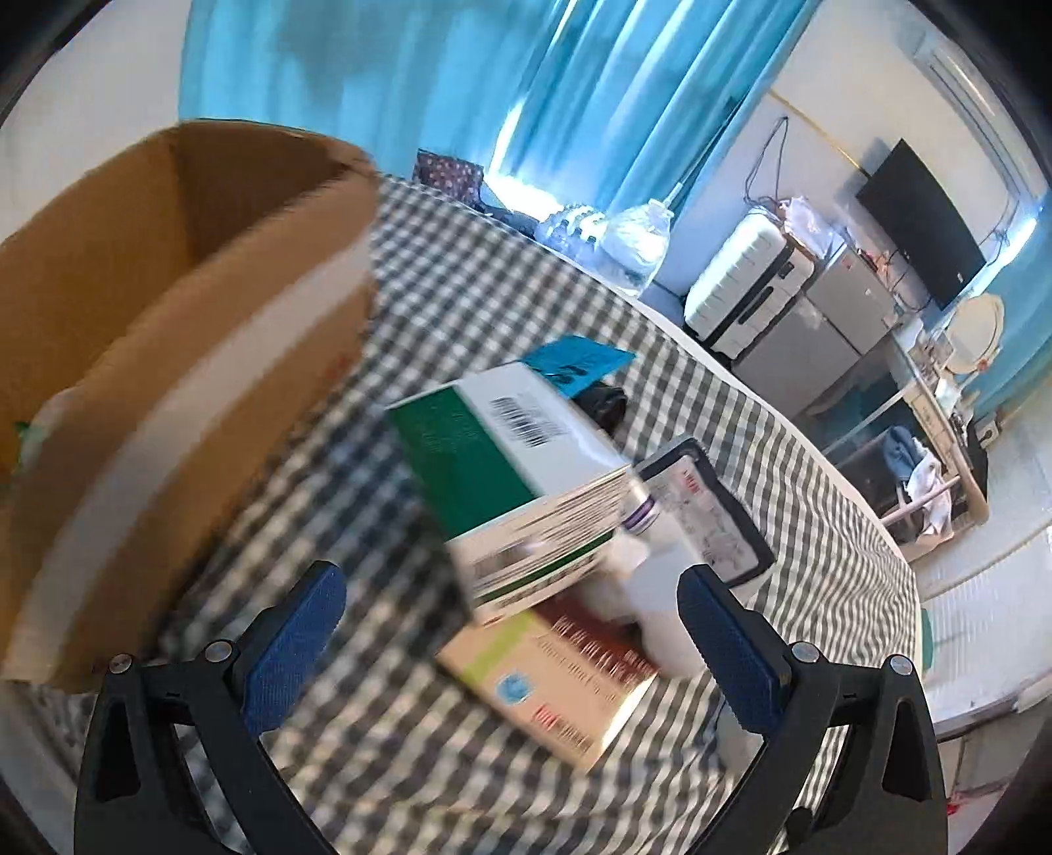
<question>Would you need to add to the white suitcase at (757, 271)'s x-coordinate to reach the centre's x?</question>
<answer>no</answer>
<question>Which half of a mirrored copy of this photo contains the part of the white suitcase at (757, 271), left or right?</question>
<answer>left</answer>
